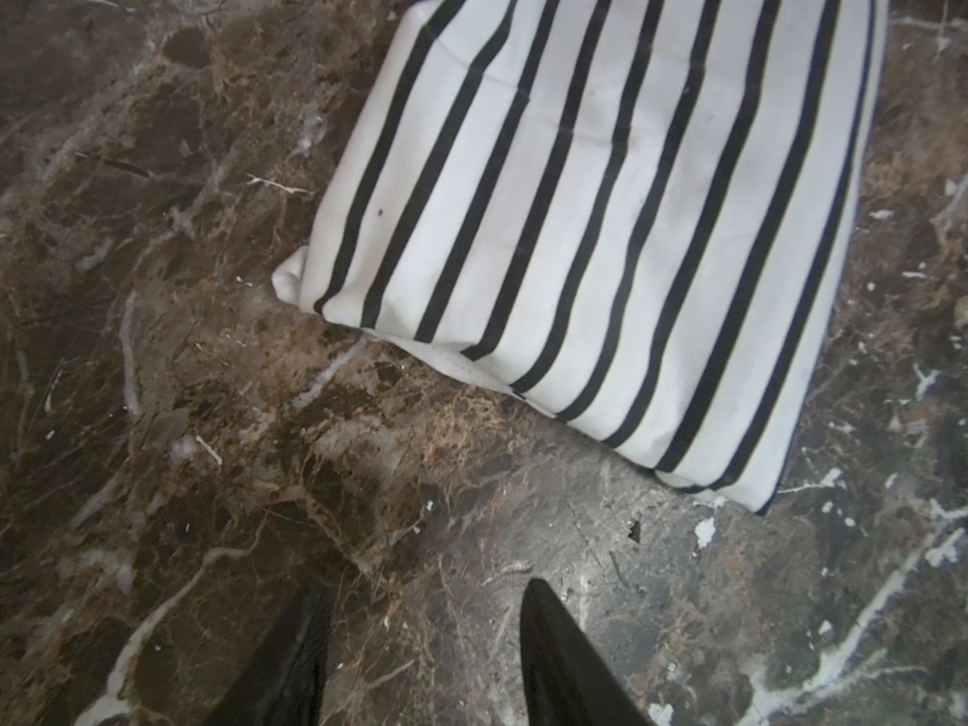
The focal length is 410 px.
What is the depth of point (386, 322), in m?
0.135
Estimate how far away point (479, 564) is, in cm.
14.8
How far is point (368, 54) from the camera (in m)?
0.161
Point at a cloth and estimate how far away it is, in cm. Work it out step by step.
Position in the image: (586, 216)
Edges: (363, 110), (842, 262)
Apparent size = sqrt((842 - 363)^2 + (262 - 110)^2) = 503 px
Real size ≈ 16.6 cm
Distance from the camera = focal length * real size / apparent size = 410 * 16.6 / 503 = 13.5 cm
